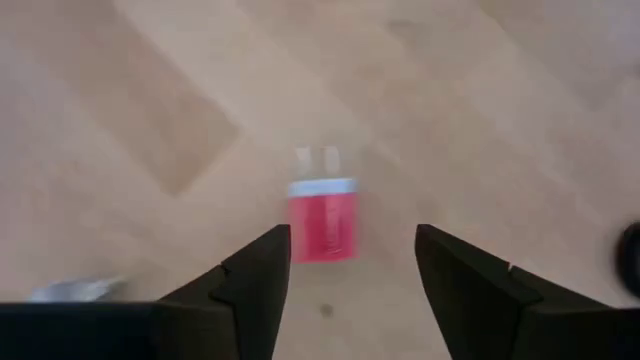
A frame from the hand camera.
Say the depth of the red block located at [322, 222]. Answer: 13.7 cm
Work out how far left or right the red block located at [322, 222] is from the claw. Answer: 1.1 cm to the left
